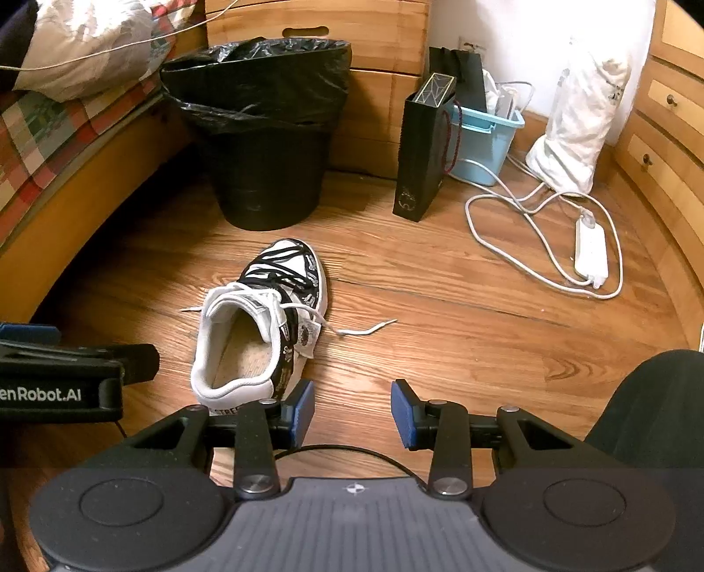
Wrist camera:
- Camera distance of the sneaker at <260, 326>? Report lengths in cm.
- 30.8 cm
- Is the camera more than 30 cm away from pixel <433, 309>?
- Yes
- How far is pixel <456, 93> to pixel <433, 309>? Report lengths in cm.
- 53.7 cm
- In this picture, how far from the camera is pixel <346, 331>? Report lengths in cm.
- 42.8 cm
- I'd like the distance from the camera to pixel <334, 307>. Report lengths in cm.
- 45.4 cm
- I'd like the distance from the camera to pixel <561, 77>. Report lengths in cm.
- 55.1 cm
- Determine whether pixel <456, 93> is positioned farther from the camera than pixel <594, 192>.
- No
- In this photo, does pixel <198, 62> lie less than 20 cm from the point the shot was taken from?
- No
